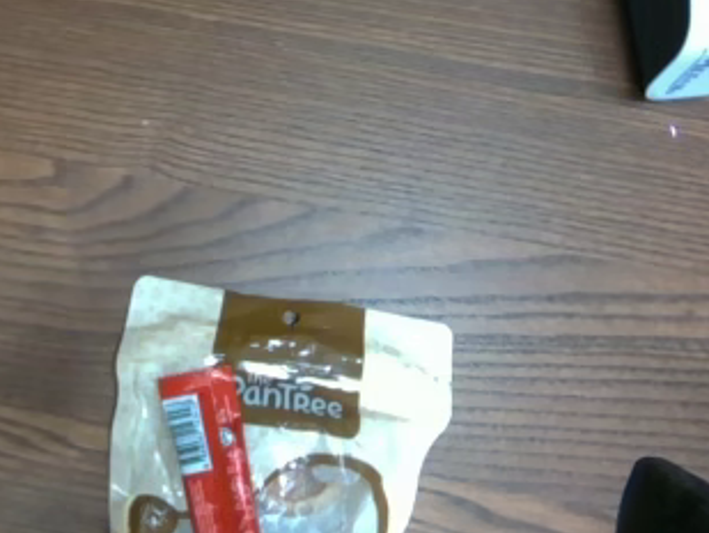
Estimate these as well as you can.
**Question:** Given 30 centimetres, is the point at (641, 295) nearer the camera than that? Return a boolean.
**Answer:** false

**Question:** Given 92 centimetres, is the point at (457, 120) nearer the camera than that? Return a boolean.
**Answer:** true

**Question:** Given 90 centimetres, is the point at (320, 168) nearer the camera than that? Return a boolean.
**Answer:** true

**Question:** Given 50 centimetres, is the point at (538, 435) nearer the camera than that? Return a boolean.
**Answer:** true

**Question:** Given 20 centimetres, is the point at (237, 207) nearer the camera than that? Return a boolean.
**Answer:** false

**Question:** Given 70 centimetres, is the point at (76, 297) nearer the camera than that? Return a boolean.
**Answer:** true

